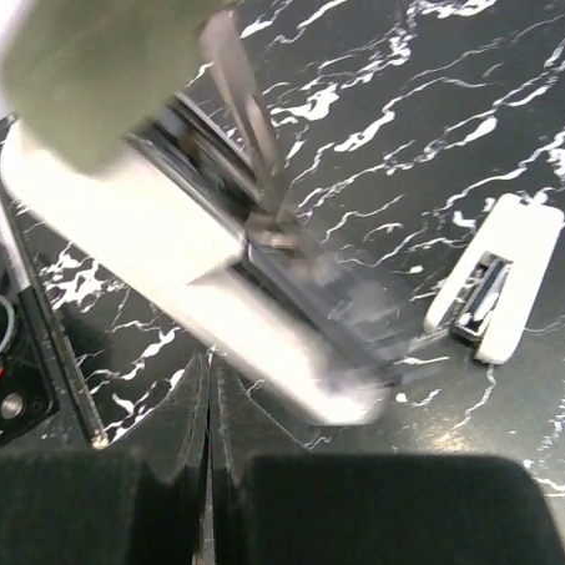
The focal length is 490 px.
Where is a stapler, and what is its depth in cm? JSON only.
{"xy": [511, 246], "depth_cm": 29.7}
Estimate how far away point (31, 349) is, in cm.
42.2
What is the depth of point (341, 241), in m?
0.37
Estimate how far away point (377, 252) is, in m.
0.35
